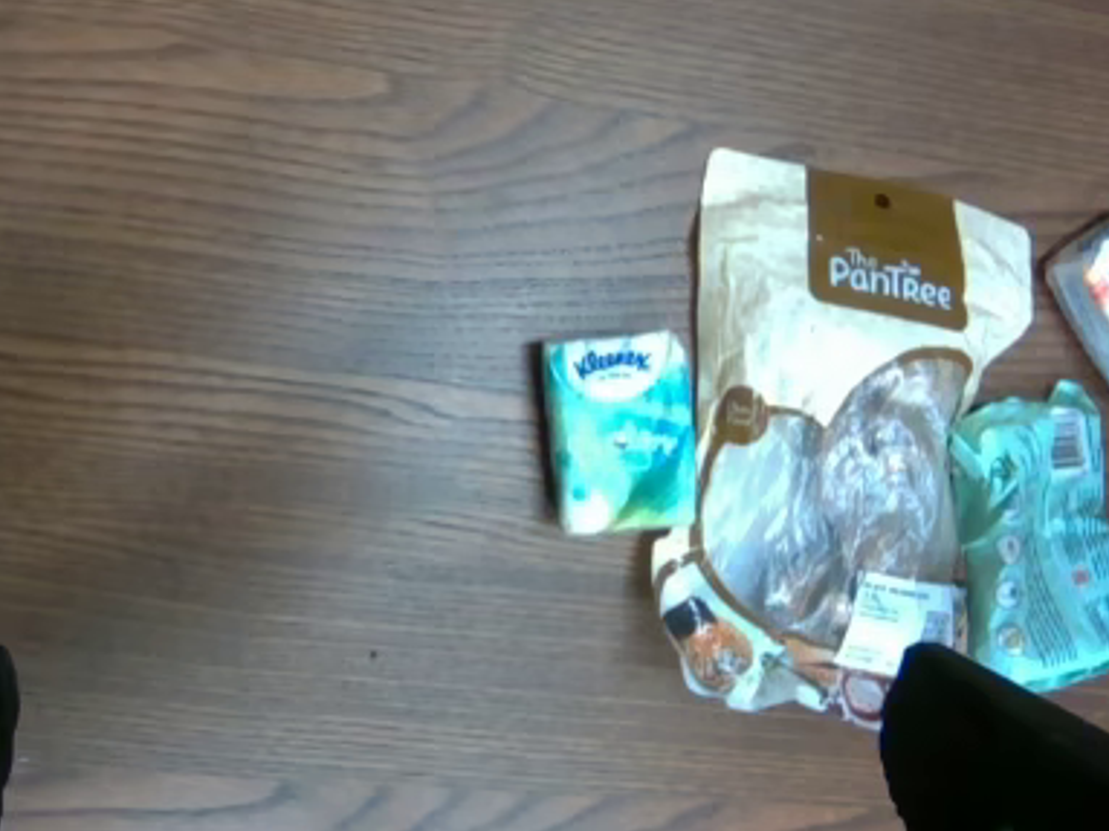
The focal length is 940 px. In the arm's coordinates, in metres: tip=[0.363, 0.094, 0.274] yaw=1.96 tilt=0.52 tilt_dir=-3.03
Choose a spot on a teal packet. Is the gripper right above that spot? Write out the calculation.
Teal packet: pixel (1055, 635)
Going straight down, the gripper lands at: (327, 463)
Gap right in the picture ≈ 0.299 m
Gap up in the picture ≈ -0.072 m
Picture right, in the arm's axes = (cos(yaw), sin(yaw)) = (cos(1.96), sin(1.96)) = (-0.379, 0.925)
Picture up, in the arm's axes = (-sin(yaw), cos(yaw)) = (-0.925, -0.379)
Move = gap right × picture right + gap up × picture up = 0.299 × (-0.379, 0.925) + (-0.072) × (-0.925, -0.379) = (-0.047, 0.304) m
Goal = tip + move = (0.363, 0.094) + (-0.047, 0.304) = (0.316, 0.398) m
Distance to move = √((-0.047)² + 0.304²) = 0.308 m
Lined up (within 0.02 m)? 0.308 ≥ 0.02, so no
